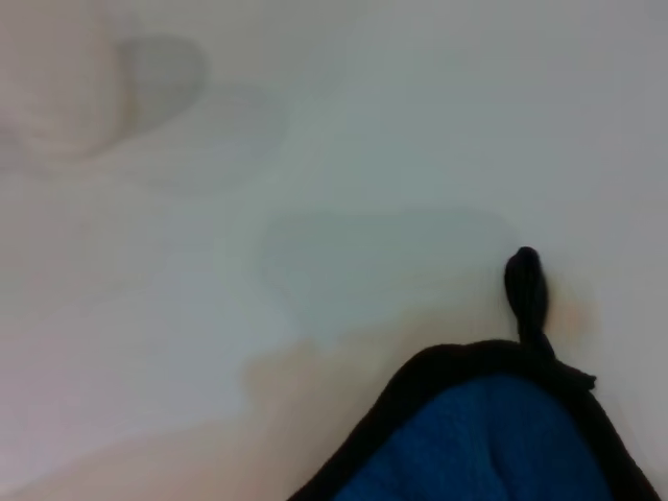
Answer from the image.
I need to know which of pixel (23, 347) and pixel (144, 162) is farther from the camera.

pixel (144, 162)

depth from camera for pixel (251, 146)
(in inches)

11.1

Could you estimate how far pixel (285, 231) is from the camera? (in inches)

10.3

Estimate the distance between the camera and pixel (267, 163). (in inches)

10.9

